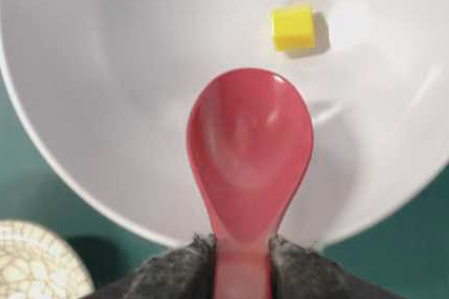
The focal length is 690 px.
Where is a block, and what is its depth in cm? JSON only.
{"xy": [292, 27], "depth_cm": 23.7}
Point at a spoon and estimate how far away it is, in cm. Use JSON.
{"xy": [249, 162], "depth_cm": 19.8}
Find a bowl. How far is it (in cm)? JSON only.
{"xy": [92, 90], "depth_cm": 22.8}
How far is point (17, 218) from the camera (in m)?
0.278
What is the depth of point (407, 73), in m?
0.229
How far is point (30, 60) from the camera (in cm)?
20.8
